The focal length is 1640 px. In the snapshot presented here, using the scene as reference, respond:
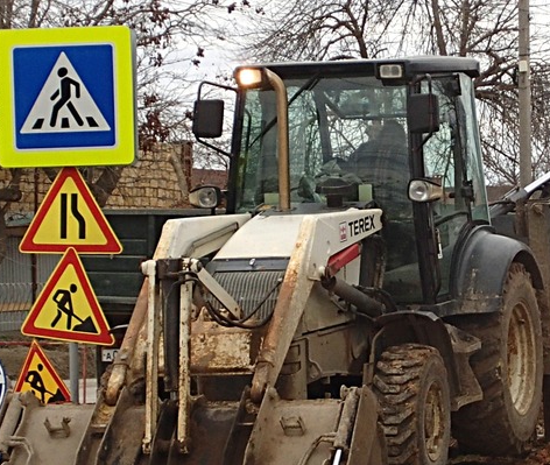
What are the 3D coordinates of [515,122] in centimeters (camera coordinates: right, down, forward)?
(572, -260, 3880)

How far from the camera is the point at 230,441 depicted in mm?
9649

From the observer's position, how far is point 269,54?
37.6 metres

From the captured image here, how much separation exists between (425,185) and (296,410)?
2.54 meters

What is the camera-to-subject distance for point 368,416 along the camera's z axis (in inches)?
384

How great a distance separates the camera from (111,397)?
10160mm

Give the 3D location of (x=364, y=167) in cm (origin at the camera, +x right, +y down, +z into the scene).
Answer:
(66, -48, 1206)

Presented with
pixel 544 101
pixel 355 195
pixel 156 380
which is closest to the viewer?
pixel 156 380

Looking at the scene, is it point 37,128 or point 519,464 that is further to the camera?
point 519,464

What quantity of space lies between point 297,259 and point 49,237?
1859mm

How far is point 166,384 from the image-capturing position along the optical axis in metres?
10.1

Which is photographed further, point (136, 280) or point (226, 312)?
point (136, 280)

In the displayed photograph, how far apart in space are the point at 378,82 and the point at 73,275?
2765 mm

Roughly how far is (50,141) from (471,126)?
3.57m

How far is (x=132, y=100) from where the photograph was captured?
427 inches

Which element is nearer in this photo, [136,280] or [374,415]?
[374,415]

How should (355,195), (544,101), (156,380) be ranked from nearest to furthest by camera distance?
(156,380)
(355,195)
(544,101)

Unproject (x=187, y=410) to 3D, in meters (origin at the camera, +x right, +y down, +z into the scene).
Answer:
(-0.52, 1.05, 9.74)

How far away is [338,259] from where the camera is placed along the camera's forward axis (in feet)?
35.9

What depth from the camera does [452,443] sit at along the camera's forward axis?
473 inches

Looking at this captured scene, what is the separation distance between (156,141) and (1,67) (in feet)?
74.9

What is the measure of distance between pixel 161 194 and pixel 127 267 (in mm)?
28203

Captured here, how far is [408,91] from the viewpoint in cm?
1205
